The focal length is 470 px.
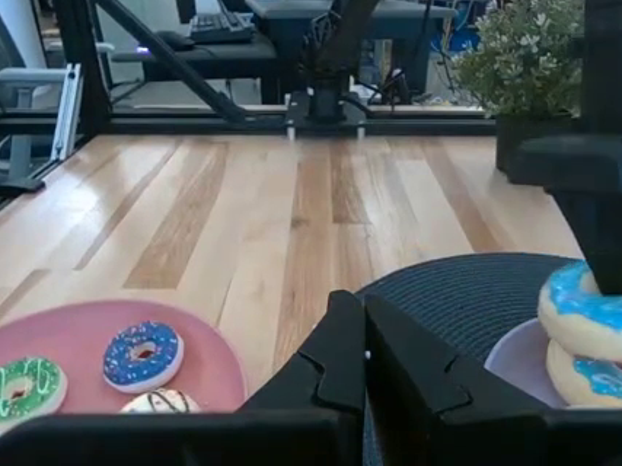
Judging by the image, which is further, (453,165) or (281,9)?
(281,9)

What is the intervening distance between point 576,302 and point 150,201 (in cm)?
43.1

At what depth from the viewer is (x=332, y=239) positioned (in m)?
0.46

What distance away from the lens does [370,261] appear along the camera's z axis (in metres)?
0.42

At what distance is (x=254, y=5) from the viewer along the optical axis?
1133 millimetres

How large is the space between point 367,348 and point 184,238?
39.6 cm

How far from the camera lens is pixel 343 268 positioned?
0.41 metres

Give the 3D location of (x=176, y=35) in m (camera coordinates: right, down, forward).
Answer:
(-0.302, -0.445, 1.065)

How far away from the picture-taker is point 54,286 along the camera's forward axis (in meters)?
0.39

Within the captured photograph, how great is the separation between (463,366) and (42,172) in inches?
25.51

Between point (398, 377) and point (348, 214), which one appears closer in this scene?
point (398, 377)

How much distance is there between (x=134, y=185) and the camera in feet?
1.86

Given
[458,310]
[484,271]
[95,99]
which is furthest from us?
[95,99]

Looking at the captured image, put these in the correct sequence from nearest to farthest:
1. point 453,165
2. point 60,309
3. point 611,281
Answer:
point 611,281
point 60,309
point 453,165

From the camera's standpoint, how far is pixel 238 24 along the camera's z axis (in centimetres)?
116.5

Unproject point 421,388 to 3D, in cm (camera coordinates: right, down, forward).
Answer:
(1.5, 2.1, 6.5)

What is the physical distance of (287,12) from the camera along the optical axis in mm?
1060

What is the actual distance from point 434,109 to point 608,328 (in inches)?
23.95

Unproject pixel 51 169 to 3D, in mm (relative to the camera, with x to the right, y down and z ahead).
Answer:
(-335, -82, 613)

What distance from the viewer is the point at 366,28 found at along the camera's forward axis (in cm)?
64.7

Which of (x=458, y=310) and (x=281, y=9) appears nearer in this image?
(x=458, y=310)

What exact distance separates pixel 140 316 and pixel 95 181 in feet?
1.06

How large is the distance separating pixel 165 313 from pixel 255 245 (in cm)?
14.4
